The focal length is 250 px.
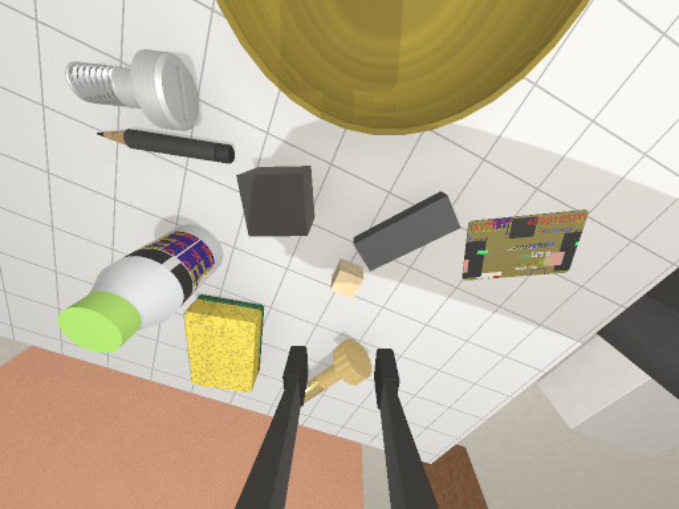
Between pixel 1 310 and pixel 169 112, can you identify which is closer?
pixel 169 112

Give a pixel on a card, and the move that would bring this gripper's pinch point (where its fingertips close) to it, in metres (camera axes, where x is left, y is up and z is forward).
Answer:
[523,244], offset (-0.145, 0.059, 0.079)

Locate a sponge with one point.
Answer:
(224,342)

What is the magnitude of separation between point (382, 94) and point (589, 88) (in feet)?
0.420

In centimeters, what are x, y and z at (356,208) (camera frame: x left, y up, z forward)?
(-1.3, 3.5, 18.8)

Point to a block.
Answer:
[346,279]

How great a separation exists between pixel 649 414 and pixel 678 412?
0.403 ft

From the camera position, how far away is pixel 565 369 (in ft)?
4.389

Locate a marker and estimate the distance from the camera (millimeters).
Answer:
[173, 145], 160 millimeters

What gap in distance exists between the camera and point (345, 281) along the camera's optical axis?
7.60 inches

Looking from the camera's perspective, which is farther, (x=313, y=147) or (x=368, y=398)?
(x=368, y=398)

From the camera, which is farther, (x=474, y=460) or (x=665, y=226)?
(x=474, y=460)

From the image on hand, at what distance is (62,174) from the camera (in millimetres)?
183

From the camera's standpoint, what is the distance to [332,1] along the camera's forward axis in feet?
0.437

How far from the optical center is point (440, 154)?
16.9 centimetres

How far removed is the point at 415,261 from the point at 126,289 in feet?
0.634

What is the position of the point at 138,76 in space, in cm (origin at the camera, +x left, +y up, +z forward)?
(10.1, 8.9, 12.3)

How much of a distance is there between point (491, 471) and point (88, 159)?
280.3 centimetres

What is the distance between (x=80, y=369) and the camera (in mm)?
449

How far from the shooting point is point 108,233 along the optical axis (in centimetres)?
20.4

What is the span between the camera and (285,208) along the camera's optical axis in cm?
15.0

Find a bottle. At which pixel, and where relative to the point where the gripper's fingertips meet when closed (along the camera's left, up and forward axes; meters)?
[142,289], offset (0.110, 0.031, 0.020)

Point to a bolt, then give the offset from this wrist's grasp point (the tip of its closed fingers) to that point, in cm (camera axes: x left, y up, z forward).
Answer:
[346, 366], offset (-0.6, -4.8, 10.0)
